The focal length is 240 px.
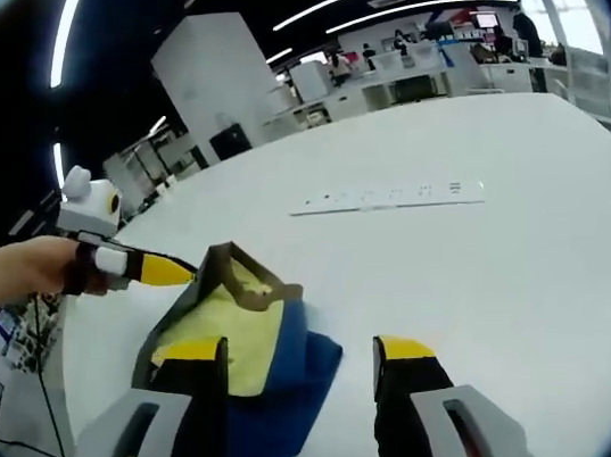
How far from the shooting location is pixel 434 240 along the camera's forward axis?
0.221 metres

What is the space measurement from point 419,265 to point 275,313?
0.136 metres

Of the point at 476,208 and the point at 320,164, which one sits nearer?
the point at 476,208

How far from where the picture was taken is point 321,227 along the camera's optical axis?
12.87 inches

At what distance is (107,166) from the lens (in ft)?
15.602

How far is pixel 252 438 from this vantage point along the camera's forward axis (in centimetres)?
12.2

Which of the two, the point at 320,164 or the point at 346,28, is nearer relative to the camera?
the point at 320,164

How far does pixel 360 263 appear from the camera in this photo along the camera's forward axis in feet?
0.802

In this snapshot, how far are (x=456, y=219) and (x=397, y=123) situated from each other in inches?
17.29

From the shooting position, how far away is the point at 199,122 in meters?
2.770

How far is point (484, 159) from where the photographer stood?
283 millimetres

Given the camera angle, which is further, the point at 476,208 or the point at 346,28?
the point at 346,28

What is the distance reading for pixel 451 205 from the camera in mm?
247

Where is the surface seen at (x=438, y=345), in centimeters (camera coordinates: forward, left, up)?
(14.0, -9.7, -8.3)

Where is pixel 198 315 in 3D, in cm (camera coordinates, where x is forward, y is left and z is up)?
(21.3, 10.7, -8.7)

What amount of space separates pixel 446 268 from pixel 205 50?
3.153 meters

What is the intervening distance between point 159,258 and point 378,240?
0.728 feet
